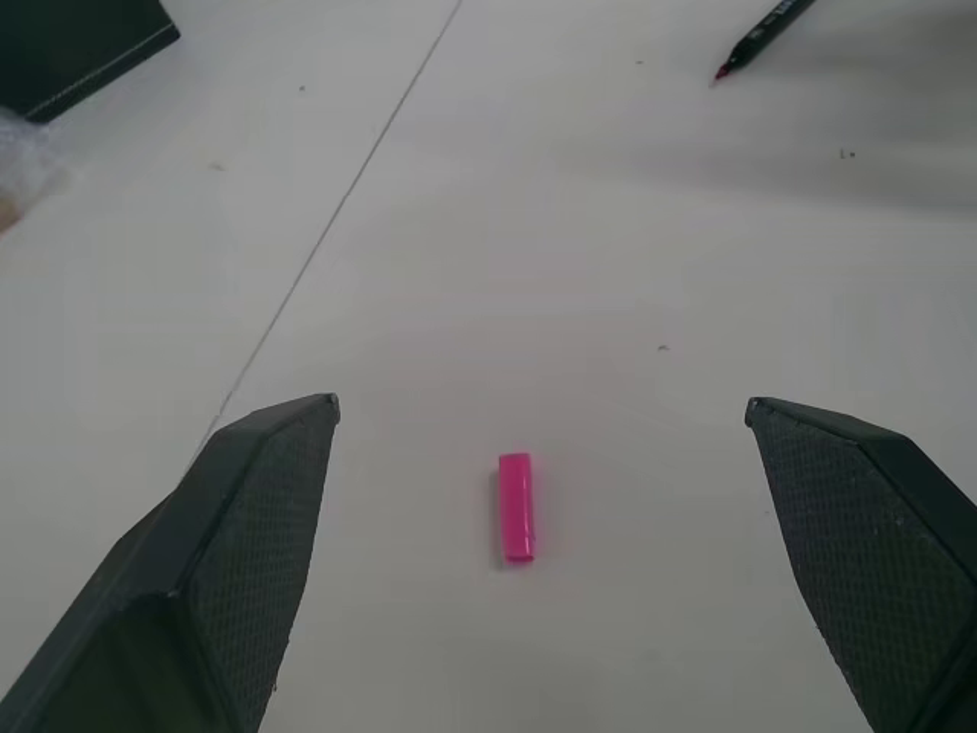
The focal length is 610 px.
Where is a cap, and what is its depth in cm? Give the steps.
Location: (518, 506)
Endpoints: (512, 454), (517, 564)
Size in pixels = √((517 - 512)² + (564 - 454)²) = 110 px
Physical size ≈ 3.3 cm
Distance = focal length · physical size / size in pixels = 610 · 3.3 / 110 = 18.3 cm
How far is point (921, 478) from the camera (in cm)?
6.8
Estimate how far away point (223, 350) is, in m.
0.256
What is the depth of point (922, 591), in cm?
6.3
